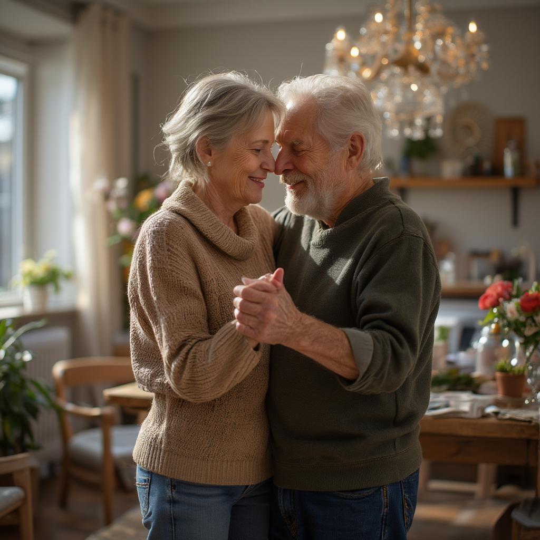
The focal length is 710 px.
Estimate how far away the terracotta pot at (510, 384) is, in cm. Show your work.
Edges: (496, 382), (525, 382)
Physical size ≈ 10.2 cm
Size in pixels = 525 − 496 = 29 px
Distance = focal length × physical size / size in pixels = 710 × 10.2 / 29 = 249.7 cm
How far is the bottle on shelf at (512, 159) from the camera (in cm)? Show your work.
Edges: (510, 140), (511, 178)
Physical size ≈ 30.6 cm
Size in pixels = √((511 − 510)² + (178 − 140)²) = 38 px
Distance = focal length × physical size / size in pixels = 710 × 30.6 / 38 = 571.7 cm
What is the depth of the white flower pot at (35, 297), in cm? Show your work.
Edges: (35, 285), (35, 312)
Physical size ≈ 17.4 cm
Size in pixels = 312 − 285 = 27 px
Distance = focal length × physical size / size in pixels = 710 × 17.4 / 27 = 457.6 cm
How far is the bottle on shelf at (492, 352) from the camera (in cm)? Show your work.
Edges: (491, 325), (491, 378)
Physical size ≈ 21.0 cm
Size in pixels = 378 − 325 = 53 px
Distance = focal length × physical size / size in pixels = 710 × 21.0 / 53 = 281.3 cm
